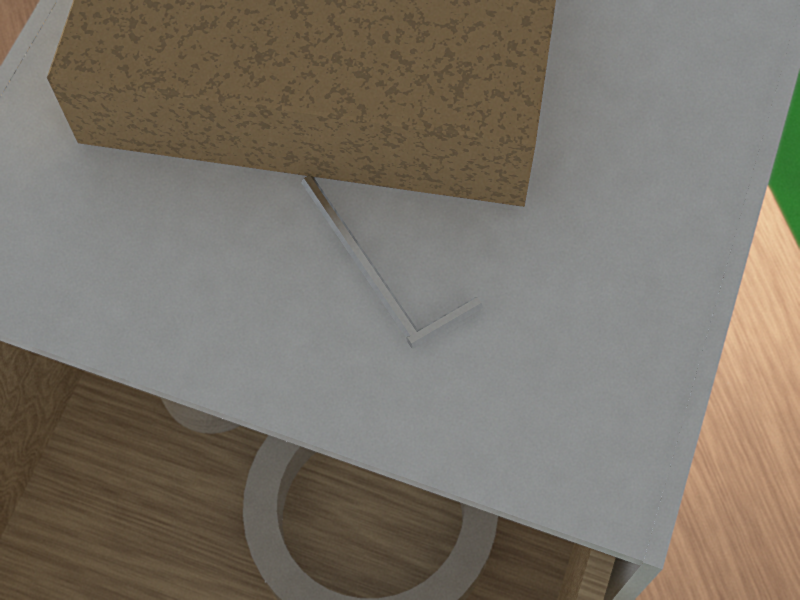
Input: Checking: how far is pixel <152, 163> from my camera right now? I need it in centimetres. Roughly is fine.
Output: 41 cm
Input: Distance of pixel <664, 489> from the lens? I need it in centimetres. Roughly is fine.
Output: 36 cm
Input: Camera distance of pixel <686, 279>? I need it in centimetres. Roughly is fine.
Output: 39 cm
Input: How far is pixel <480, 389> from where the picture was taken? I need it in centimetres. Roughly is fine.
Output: 38 cm
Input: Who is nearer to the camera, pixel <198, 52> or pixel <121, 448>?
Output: Pixel <198, 52>
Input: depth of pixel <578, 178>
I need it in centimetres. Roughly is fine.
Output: 41 cm
